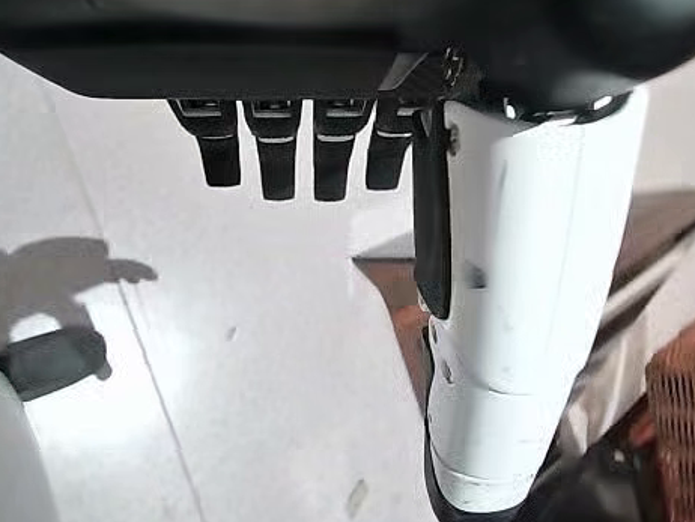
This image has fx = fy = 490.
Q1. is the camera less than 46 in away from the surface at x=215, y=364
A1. yes

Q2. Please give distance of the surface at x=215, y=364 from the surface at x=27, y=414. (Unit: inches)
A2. 7.5

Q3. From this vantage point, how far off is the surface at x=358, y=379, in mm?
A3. 650

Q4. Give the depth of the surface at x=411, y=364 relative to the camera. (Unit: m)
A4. 0.694

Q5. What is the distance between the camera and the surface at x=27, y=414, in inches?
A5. 18.7

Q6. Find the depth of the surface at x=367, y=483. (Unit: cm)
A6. 64.2

